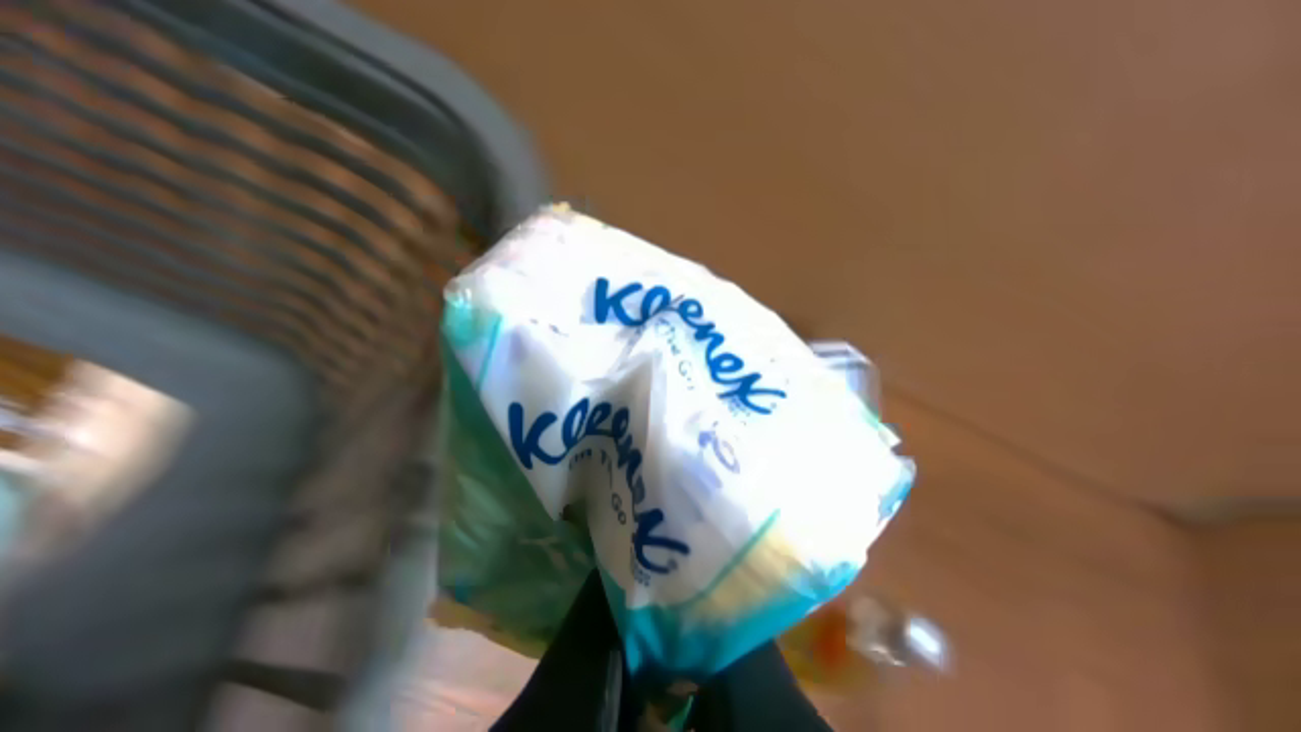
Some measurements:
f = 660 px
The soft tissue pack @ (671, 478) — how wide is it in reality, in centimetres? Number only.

5.7

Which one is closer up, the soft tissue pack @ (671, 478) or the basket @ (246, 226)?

soft tissue pack

